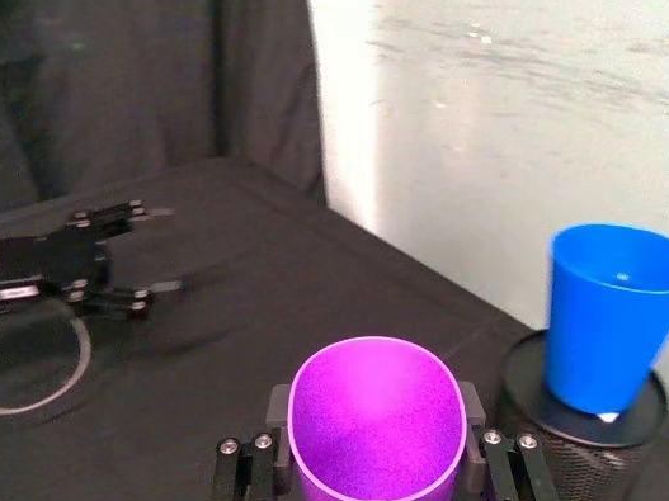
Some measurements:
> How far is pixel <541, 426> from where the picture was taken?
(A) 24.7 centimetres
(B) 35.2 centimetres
(A) 24.7 centimetres
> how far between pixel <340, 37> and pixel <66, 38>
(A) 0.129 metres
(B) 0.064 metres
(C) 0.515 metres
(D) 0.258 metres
(C) 0.515 metres
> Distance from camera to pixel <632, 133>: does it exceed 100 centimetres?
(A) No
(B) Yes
(A) No
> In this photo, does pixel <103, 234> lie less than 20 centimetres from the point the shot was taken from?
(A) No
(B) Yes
(A) No
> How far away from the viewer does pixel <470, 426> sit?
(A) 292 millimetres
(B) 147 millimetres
(B) 147 millimetres
